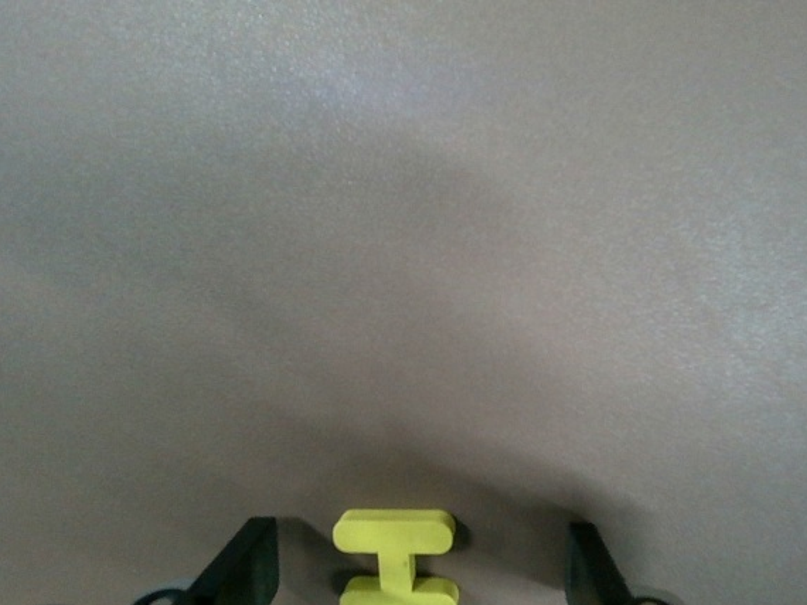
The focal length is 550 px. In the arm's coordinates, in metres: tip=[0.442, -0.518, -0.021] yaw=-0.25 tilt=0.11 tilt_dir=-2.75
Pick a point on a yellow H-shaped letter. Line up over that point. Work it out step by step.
Yellow H-shaped letter: at (392, 595)
Going straight down, the gripper lands at: (421, 553)
Gap right in the image ≈ -0.004 m
Gap up in the image ≈ 0.001 m
Image right, in the arm's axes = (cos(yaw), sin(yaw)) = (cos(-0.25), sin(-0.25)) = (0.969, -0.247)
Image up, in the arm's axes = (-sin(yaw), cos(yaw)) = (0.247, 0.969)
Move = gap right · image right + gap up · image up = -0.004 · (0.969, -0.247) + 0.001 · (0.247, 0.969) = (-0.004, 0.002) m
New position = tip + move = (0.442, -0.518) + (-0.004, 0.002) = (0.438, -0.516) m
Distance to move = √((-0.004)² + 0.002²) = 0.004 m
Lined up to begin with (within 0.02 m)? 0.004 < 0.02, so yes
